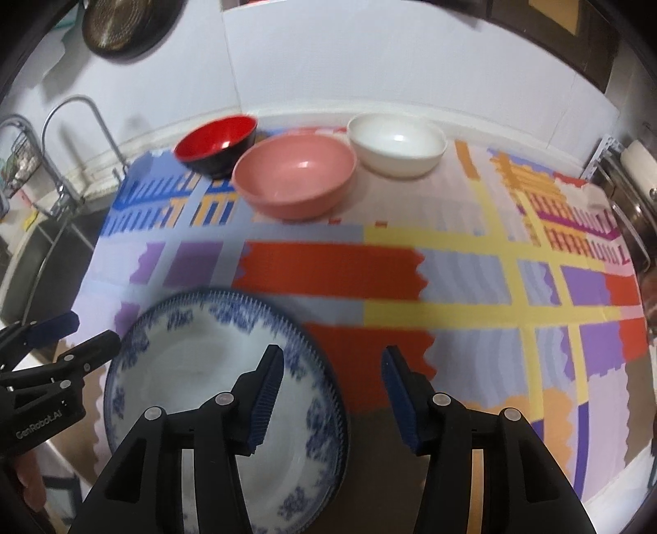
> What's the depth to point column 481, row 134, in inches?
About 12.2 in
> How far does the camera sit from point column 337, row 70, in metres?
About 0.264 m
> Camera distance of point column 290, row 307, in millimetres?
About 206 mm
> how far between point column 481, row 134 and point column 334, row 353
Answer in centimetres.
About 40.2 cm
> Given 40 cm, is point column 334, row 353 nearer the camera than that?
Yes
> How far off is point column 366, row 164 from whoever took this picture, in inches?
About 10.9 in
